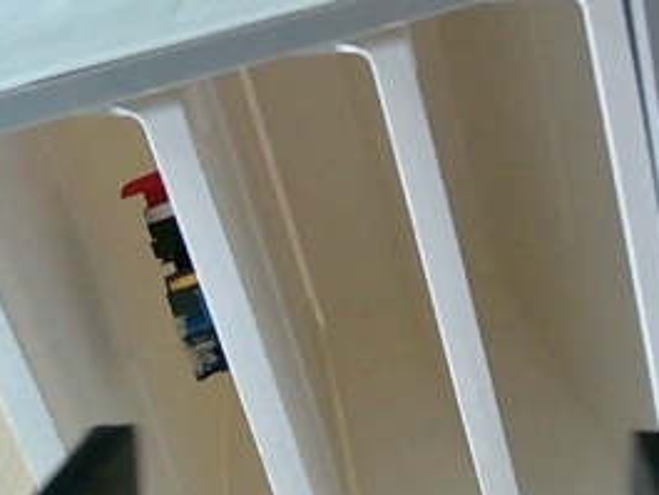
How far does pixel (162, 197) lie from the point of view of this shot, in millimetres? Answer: 364 millimetres
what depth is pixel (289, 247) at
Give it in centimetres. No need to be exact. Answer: 65 centimetres
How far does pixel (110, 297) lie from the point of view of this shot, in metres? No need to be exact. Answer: 0.41 metres
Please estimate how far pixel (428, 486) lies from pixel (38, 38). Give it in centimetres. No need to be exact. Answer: 28 centimetres
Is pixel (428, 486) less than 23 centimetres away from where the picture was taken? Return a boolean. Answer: false
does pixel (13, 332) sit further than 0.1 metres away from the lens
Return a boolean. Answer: true
